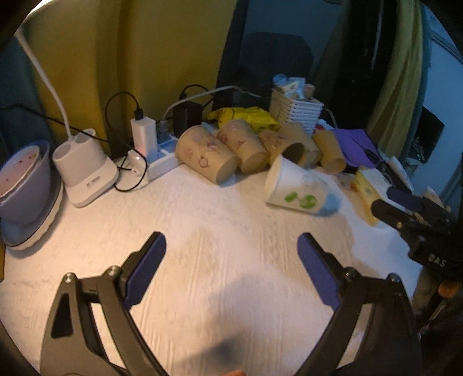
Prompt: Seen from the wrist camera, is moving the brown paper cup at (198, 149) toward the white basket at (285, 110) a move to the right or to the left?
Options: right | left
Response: right

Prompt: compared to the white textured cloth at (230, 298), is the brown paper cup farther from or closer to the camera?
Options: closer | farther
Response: farther

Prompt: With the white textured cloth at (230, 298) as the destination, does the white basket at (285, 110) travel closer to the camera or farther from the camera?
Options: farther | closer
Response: closer

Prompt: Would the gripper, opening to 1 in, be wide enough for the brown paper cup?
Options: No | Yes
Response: No

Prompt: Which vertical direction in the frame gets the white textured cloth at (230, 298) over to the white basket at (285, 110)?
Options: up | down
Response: up

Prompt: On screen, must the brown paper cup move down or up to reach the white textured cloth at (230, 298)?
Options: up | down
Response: down

